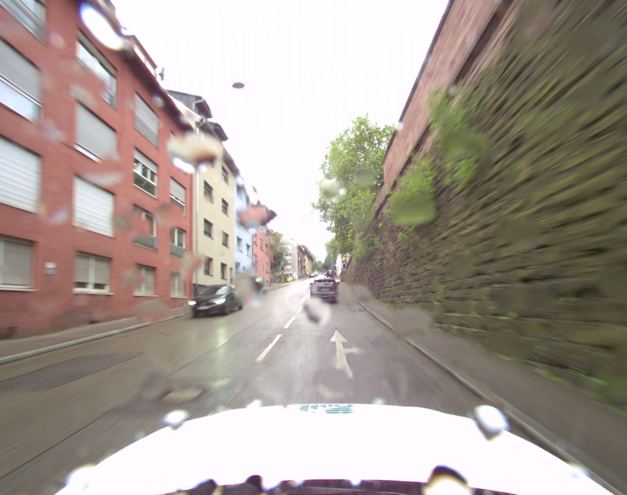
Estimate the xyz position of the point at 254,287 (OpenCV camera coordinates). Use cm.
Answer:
(-709, 492, 4014)

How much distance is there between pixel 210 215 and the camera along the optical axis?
25.6m

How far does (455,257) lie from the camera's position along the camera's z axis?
28.6 ft

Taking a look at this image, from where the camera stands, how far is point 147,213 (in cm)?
1707

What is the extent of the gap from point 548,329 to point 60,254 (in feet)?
44.6

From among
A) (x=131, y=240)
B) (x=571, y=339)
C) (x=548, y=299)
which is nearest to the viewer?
(x=571, y=339)

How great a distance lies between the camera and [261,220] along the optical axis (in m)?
47.3

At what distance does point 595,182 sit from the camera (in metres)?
4.32

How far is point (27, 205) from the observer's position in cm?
1036

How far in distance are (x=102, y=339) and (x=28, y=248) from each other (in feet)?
11.8

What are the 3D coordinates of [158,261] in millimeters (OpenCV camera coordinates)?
(-8140, 786, 17621)

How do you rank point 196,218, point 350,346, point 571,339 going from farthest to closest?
point 196,218 → point 350,346 → point 571,339

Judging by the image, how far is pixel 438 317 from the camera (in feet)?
29.9

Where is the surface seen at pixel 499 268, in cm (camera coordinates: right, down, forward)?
(366, 41, 633)

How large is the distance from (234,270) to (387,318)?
21.8 meters

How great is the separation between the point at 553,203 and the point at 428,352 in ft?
10.9

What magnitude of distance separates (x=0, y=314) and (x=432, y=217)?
43.1ft

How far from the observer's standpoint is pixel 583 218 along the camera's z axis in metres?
4.47

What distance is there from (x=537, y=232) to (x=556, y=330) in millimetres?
1695

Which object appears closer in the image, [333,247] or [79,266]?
[79,266]

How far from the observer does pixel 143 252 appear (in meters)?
16.2

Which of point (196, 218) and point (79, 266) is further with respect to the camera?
point (196, 218)

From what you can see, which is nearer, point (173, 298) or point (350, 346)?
point (350, 346)
